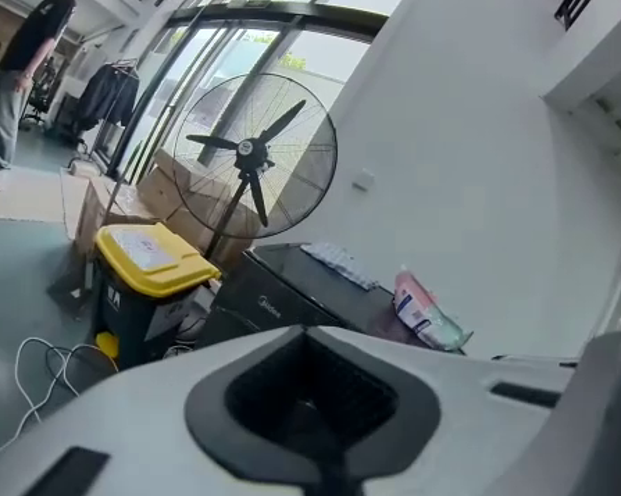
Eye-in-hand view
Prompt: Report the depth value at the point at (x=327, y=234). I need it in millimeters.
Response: It's 1129 mm away.

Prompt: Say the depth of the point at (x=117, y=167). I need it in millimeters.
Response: Roughly 2074 mm from the viewpoint.

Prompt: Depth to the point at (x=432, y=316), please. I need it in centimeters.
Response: 42.3 cm or so.

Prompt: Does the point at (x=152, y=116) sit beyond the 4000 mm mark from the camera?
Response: No

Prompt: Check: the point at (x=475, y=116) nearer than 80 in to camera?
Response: Yes

